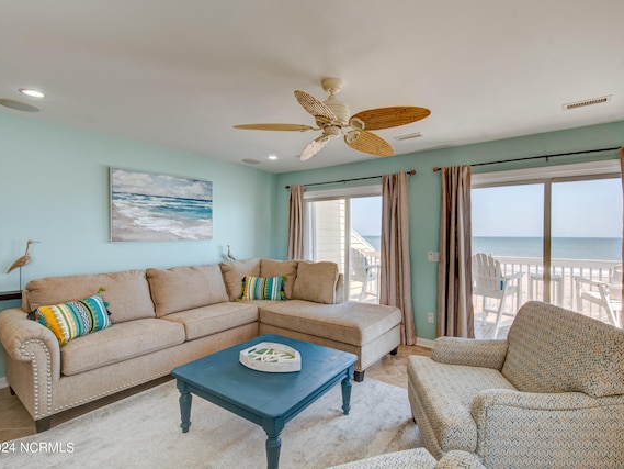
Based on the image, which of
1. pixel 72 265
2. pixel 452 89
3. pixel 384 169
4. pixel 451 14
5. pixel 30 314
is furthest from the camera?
pixel 384 169

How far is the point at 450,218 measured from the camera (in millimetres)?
3532

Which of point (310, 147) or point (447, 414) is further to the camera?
point (310, 147)

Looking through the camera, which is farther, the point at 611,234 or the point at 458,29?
the point at 611,234

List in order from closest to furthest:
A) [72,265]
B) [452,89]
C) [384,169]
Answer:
1. [452,89]
2. [72,265]
3. [384,169]

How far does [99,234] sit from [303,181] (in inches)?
112

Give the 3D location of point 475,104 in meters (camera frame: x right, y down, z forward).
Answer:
(1.32, -1.04, 2.43)

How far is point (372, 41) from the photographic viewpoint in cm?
165

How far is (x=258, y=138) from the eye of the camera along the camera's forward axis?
344cm

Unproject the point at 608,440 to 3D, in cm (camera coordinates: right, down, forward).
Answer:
(140, 97, 139)

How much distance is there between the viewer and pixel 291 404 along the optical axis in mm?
1706

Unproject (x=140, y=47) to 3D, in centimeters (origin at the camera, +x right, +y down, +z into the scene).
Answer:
(-96, -105, 179)

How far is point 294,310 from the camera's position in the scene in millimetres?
3446

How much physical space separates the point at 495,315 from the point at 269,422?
121 inches

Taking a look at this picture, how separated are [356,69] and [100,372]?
113 inches

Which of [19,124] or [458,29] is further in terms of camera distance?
[19,124]

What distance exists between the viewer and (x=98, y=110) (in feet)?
8.96

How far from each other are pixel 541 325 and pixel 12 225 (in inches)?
167

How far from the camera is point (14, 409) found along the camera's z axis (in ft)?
8.20

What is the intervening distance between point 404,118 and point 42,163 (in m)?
3.32

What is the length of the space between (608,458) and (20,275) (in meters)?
4.39

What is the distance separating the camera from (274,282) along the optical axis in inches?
160

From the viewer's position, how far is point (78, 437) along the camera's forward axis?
2125 mm
